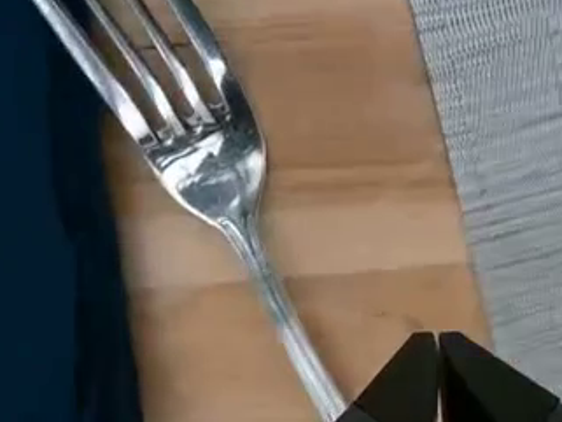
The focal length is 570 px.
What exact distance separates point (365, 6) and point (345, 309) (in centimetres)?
7.6

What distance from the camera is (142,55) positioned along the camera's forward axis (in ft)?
0.46

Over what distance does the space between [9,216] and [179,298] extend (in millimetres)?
43

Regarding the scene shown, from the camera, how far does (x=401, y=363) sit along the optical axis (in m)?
0.08

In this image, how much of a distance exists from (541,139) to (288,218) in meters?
0.07

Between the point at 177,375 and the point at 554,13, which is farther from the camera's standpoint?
the point at 177,375

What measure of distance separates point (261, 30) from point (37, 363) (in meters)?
0.10

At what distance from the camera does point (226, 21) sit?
0.14 metres

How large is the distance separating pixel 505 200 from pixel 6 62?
12.2 centimetres

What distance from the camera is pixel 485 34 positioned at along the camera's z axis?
133 millimetres

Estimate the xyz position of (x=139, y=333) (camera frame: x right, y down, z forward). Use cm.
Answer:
(-3.6, 3.2, 15.5)

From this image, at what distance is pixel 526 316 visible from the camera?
14.8 centimetres

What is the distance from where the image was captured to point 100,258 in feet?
0.49

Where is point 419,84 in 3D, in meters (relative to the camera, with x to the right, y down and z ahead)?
(0.034, -0.031, 0.137)

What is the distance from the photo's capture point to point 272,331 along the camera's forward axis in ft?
0.51

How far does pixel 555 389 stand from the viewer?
0.500 feet

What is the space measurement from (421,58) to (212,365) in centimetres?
9.6

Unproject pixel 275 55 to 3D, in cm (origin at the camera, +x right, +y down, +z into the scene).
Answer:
(0.0, -3.6, 13.8)

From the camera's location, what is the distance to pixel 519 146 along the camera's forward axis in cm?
13.8
